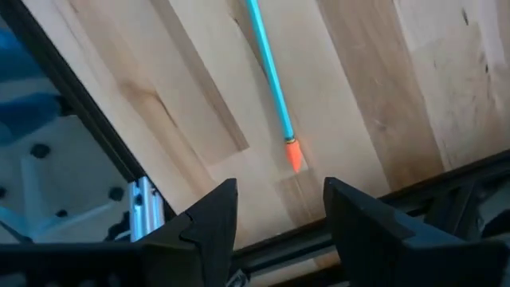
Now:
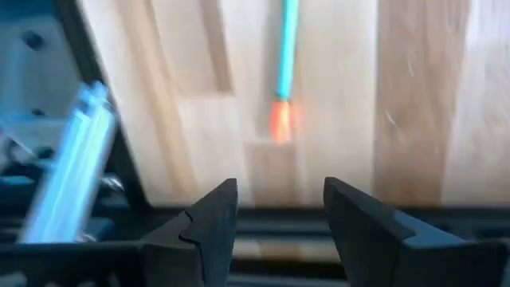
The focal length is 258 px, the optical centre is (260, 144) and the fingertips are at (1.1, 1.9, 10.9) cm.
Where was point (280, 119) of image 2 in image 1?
[295, 153]
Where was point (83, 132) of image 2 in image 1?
[140, 219]
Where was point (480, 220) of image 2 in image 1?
[482, 172]
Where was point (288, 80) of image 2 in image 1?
[290, 124]
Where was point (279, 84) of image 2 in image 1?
[284, 129]
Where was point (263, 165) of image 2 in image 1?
[293, 192]
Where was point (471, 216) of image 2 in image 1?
[474, 174]
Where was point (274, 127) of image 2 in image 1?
[292, 162]
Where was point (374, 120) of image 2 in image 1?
[367, 128]
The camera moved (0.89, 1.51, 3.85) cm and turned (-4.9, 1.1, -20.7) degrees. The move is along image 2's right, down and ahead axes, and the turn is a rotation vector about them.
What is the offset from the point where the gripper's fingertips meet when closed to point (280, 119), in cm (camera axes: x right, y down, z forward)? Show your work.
Match in image 1: (295, 153)
Lens distortion: small
Without the rotation = (295, 153) rotated by (4.9, -1.1, 20.7) degrees = (289, 142)
Disparity in y = 142 − 119 = 23 px
Pixels from centre = 142 − 144 = -2 px
Depth = (focal length × move down − pixels from centre × move ahead) / disparity = (258 × 1.51 − (-2) × 3.85) / 23 = (389.58 − (-7.7)) / 23 = 397.28 / 23 = 17.3 cm
Right of the camera = (x − centre x) × depth / focal length = (280 − 260) × 17.3 / 258 = 1.3 cm
Down from the camera = (y − centre y) × depth / focal length = (119 − 144) × 17.3 / 258 = -1.7 cm
Offset = (right, down, depth) − fingertips = (1.3, -1.7, 17.3) − (1.1, 1.9, 10.9) = (0.2, -3.6, 6.4) cm
Would the fingertips close on that exact spot? no
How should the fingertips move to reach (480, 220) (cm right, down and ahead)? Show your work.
Match in image 1: (482, 172)
Lens distortion: small
Without the rotation = (482, 172) rotated by (4.9, -1.1, 20.7) degrees = (450, 223)
Disparity in x = 450 − 480 = -30 px
Pixels from centre = 450 − 260 = 190 px
Depth = (focal length × move right − pixels from centre × move ahead) / disparity = (258 × 0.89 − 190 × 3.85) / (-30) = (229.62 − 731.5) / (-30) = -501.88 / (-30) = 16.7 cm
Right of the camera ≈ 14.5 cm
Down from the camera ≈ 5.0 cm
Offset = (right, down, depth) − fingertips = (14.5, 5.0, 16.7) − (1.1, 1.9, 10.9) = (13.4, 3.1, 5.8) cm
Would the fingertips close on that exact spot? no
